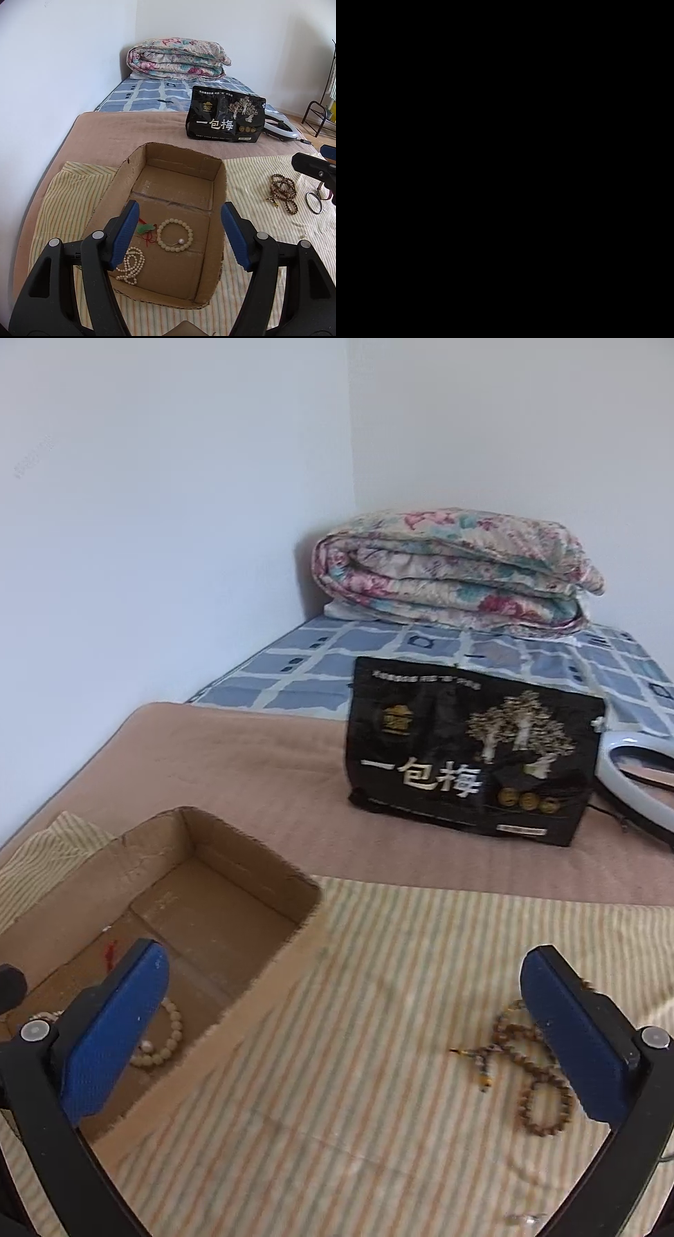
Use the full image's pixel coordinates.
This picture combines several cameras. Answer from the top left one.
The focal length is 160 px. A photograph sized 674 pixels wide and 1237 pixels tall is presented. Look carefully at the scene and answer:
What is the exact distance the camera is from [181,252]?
21.9 cm

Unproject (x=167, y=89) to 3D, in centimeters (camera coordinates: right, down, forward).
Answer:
(-1.0, -43.8, 81.3)

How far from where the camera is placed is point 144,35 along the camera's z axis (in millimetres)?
1085

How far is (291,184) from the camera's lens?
32.1 centimetres

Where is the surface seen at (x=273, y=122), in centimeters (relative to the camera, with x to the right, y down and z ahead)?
(47.1, -20.5, 58.0)

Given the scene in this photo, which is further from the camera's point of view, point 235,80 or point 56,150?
point 235,80

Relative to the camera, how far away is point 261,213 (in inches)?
10.69

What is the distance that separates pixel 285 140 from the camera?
475 mm

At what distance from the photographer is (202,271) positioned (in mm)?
195

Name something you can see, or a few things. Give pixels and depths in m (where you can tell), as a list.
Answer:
- cream bead bracelet (175, 234)
- striped cloth (256, 215): 0.270 m

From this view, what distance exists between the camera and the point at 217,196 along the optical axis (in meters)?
0.273

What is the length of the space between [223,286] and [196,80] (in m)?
1.173

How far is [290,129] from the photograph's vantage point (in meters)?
0.518

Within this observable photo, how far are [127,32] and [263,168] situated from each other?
1.270 meters

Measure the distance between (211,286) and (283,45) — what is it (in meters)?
2.122

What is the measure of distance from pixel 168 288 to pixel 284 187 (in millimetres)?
344

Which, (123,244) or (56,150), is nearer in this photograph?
(123,244)

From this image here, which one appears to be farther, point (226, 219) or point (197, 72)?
point (197, 72)
